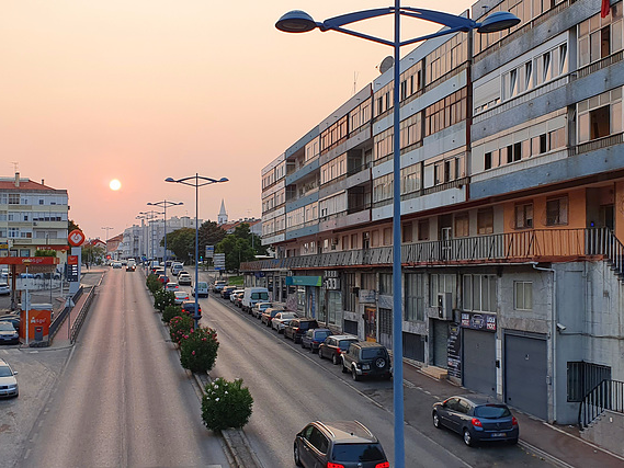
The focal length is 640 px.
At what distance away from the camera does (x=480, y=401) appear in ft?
67.0

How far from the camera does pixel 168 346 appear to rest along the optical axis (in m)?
39.8

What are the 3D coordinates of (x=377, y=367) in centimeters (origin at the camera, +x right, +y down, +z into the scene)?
(311, 633, 3048)

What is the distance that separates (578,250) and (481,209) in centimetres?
832

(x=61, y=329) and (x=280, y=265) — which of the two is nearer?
(x=61, y=329)

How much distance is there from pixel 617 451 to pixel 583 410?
3.37 metres

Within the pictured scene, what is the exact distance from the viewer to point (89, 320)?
5193 centimetres

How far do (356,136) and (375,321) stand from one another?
43.7 ft

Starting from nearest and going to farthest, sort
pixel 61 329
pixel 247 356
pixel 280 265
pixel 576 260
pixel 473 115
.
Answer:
1. pixel 576 260
2. pixel 473 115
3. pixel 247 356
4. pixel 61 329
5. pixel 280 265

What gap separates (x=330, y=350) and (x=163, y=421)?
48.1 ft

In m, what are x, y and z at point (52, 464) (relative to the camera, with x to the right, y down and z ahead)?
(-7.13, 6.32, 17.53)

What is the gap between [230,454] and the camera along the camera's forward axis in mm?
18402

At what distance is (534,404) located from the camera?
78.9ft

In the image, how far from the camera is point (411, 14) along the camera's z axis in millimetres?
12024

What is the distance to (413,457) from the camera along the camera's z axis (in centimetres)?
1882

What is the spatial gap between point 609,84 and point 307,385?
57.2ft

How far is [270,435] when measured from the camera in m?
20.7

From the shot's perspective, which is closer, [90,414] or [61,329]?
[90,414]

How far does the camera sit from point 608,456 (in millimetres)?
18751

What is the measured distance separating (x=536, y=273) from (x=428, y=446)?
8.18 meters

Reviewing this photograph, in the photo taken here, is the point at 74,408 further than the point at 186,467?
Yes

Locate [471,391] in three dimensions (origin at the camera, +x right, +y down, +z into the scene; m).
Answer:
(7.10, 7.05, 28.81)

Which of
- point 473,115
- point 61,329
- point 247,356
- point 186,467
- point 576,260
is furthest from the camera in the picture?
point 61,329
